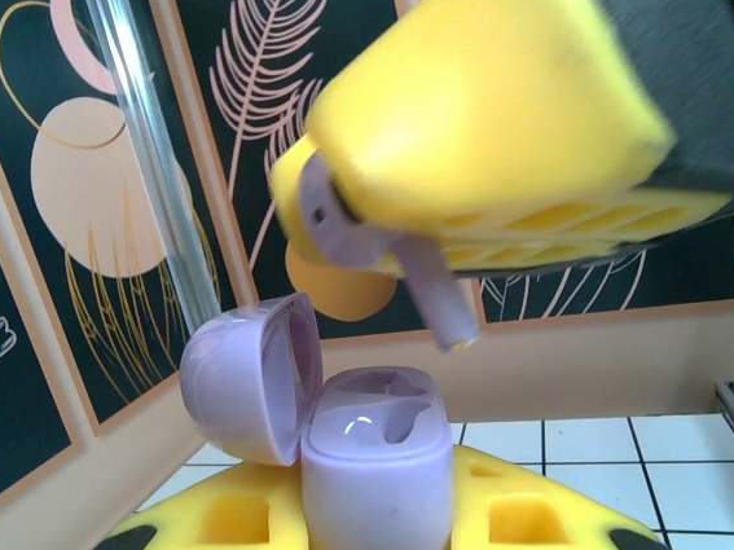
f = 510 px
range to the lid = 7.5 centimeters
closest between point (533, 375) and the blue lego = blue lego not visible
depth diff point (728, 253) - the lilac earbud at (439, 298) = 52.8 centimeters
